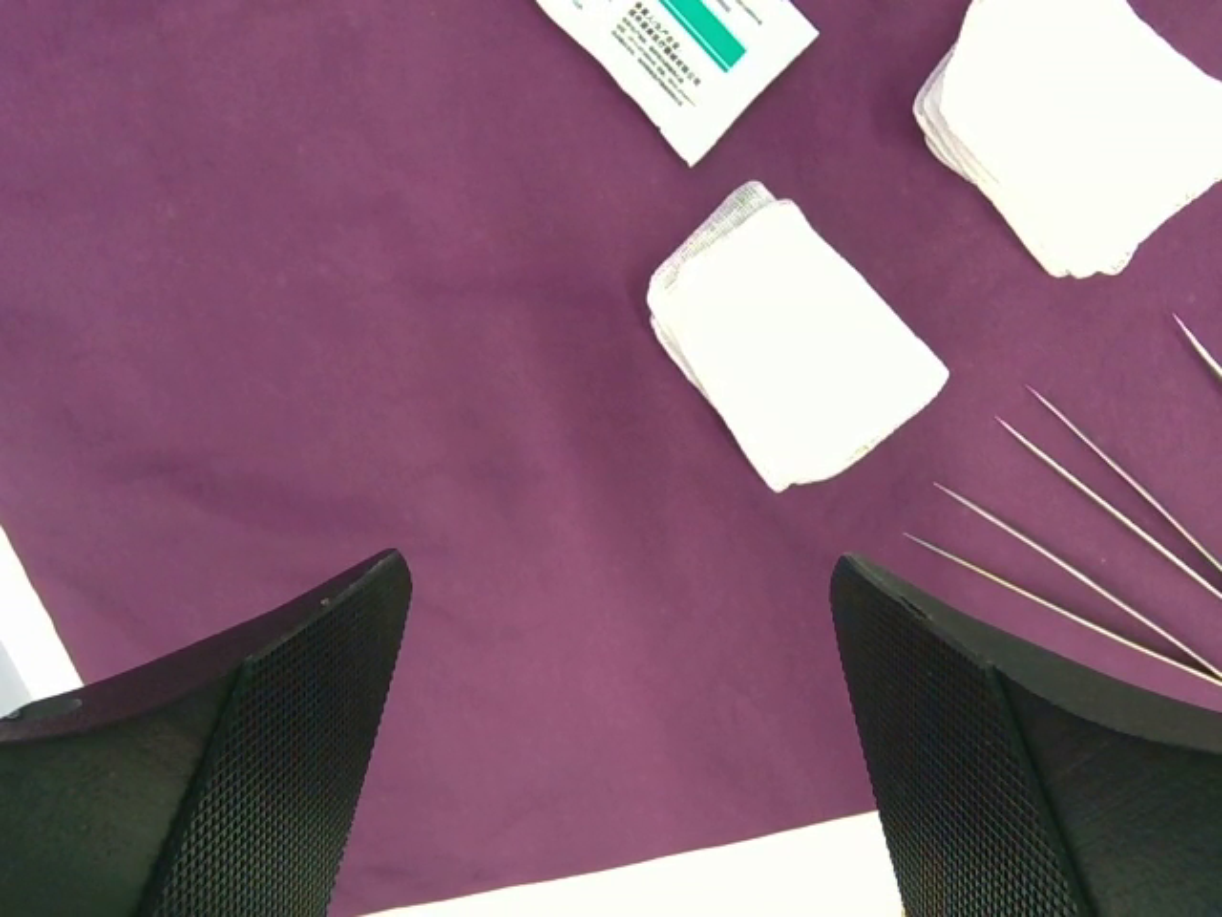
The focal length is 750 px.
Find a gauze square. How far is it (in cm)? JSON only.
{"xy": [797, 344], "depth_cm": 19.2}
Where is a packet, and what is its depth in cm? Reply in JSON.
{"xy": [678, 48], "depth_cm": 19.8}
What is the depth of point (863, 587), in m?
0.13
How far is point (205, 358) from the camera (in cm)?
23.2
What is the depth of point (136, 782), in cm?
6.6
